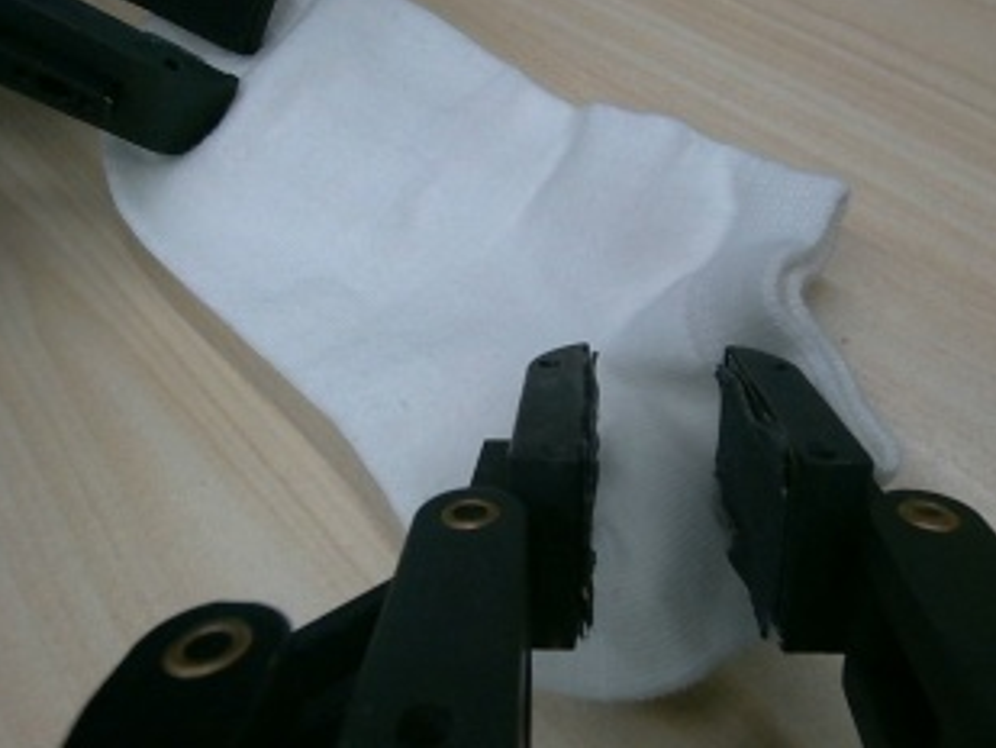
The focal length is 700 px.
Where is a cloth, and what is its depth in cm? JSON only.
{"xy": [423, 224], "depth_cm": 13.4}
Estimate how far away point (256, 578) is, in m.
0.119
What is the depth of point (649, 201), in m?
0.121
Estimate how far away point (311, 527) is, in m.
0.122
